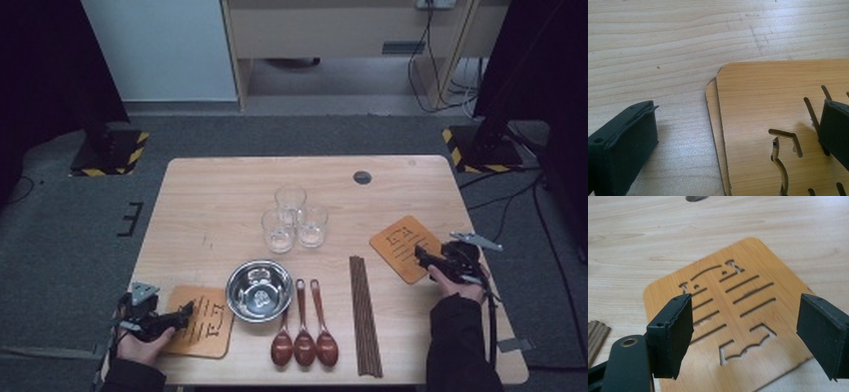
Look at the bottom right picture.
From where the picture was taken, the carved wooden coaster at <750, 277> is about 172 millimetres away.
The range from the camera to the point at <830, 238> is 177 millimetres.
Checking the point at <692, 236> against the point at <664, 322>, the one with less depth is the point at <664, 322>.
The point at <709, 282> is at a depth of 181 millimetres.
The distance between the lens and the point at <848, 310> is 131 millimetres.
The camera's distance to the point at <631, 279> is greater than its distance to the point at <825, 328> by 144 millimetres.
